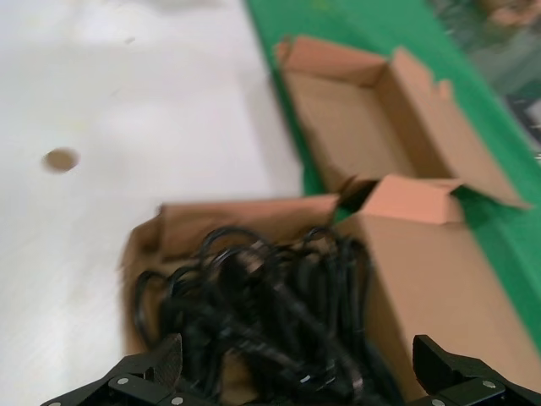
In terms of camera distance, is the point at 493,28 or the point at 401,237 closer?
the point at 401,237

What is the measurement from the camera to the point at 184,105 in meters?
0.401

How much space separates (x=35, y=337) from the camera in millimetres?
235

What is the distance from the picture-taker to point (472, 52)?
3.227 metres

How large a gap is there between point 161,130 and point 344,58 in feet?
1.020

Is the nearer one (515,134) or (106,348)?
(106,348)

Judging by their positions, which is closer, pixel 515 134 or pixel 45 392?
pixel 45 392

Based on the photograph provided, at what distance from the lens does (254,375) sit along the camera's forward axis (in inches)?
10.49

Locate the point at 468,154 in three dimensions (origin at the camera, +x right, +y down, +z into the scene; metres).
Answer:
(0.334, -0.086, 0.559)

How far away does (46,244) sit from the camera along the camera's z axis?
26.9 cm

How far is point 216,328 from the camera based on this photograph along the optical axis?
24.9 cm

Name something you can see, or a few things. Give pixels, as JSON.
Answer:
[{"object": "cords", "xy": [270, 304]}]

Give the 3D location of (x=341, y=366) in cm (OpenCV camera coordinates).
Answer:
(4.9, 11.6, 23.6)

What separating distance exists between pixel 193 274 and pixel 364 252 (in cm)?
16.3

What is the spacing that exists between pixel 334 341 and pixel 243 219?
125 millimetres

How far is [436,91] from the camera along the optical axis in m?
0.659

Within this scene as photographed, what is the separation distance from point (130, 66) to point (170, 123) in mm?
99

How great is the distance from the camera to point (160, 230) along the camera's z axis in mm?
266
